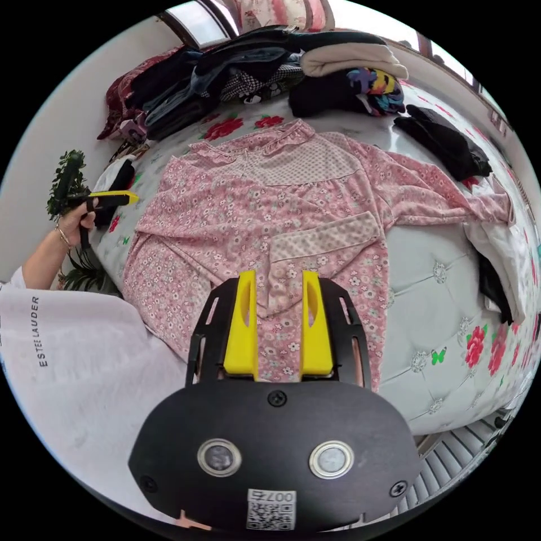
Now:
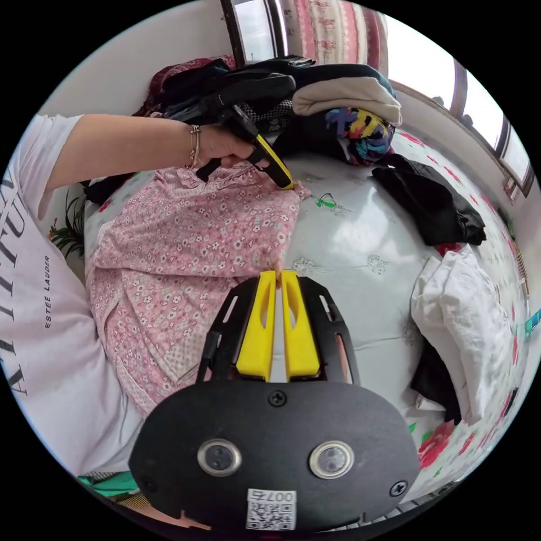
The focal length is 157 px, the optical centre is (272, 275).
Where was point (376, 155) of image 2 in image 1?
[396, 107]
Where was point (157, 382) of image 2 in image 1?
hidden
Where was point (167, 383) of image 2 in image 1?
hidden
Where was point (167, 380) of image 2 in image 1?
hidden
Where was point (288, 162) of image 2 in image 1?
[317, 120]
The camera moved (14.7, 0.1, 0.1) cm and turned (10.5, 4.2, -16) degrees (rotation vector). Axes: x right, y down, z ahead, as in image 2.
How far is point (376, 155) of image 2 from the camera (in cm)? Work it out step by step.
In image 1: (396, 107)
Lens distortion: too large to triangulate
Depth: about 25.4 cm
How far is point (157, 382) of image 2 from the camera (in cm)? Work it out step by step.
In image 1: hidden, so can't triangulate
Depth: about 15.4 cm
